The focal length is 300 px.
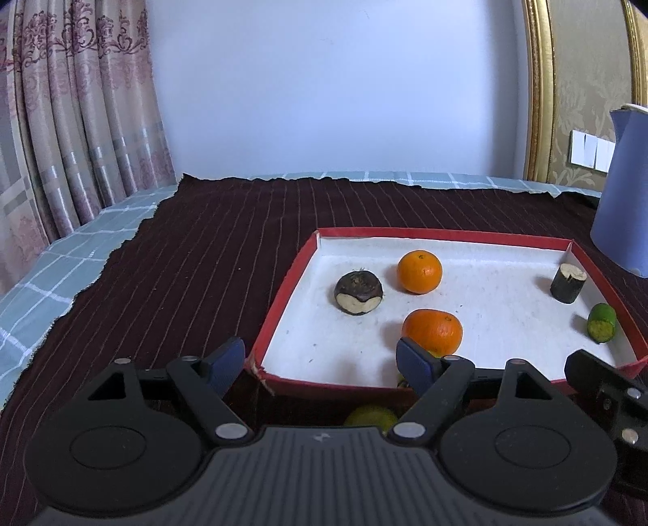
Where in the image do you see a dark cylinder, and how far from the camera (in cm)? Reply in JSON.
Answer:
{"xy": [568, 282], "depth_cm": 21.9}

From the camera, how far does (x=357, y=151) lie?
842mm

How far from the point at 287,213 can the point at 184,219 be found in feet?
0.61

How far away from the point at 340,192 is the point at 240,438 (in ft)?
1.59

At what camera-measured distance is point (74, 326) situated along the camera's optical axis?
264mm

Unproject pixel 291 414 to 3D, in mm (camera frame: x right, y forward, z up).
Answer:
(-20, 186, -97)

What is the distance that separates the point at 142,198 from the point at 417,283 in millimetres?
705

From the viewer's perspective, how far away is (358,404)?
0.603ft

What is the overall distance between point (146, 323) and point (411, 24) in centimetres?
87.5

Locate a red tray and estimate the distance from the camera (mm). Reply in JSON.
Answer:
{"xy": [280, 291], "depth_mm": 244}

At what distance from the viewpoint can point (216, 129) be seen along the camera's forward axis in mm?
918

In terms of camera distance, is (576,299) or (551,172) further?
(551,172)

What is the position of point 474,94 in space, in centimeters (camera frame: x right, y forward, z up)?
(41.0, 63.9, 46.9)

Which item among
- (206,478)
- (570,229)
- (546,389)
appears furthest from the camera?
(570,229)

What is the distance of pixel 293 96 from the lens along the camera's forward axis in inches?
31.34

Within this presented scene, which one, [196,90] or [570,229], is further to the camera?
[196,90]

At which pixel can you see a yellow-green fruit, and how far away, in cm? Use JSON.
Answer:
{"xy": [371, 416], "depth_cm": 15.1}

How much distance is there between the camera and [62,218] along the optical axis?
60.8 centimetres

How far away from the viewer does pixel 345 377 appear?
0.21 meters

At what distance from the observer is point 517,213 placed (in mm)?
404
